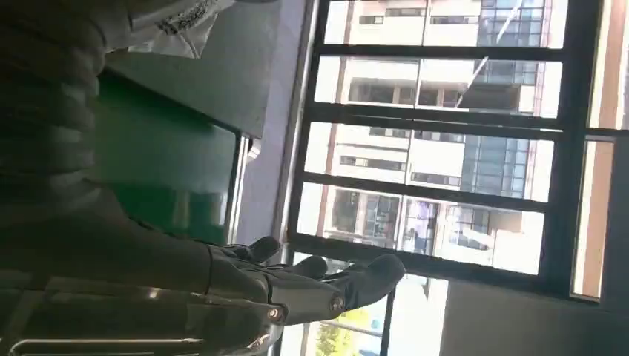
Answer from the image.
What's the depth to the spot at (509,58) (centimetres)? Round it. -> Approximately 232 centimetres.
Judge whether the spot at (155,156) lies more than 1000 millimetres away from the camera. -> No.
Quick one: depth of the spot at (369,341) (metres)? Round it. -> Around 2.36 metres.
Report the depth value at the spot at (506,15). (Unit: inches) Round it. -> Depth: 93 inches.
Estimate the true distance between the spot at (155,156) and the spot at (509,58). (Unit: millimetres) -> Looks like 2629 millimetres.
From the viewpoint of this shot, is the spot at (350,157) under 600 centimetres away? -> Yes.
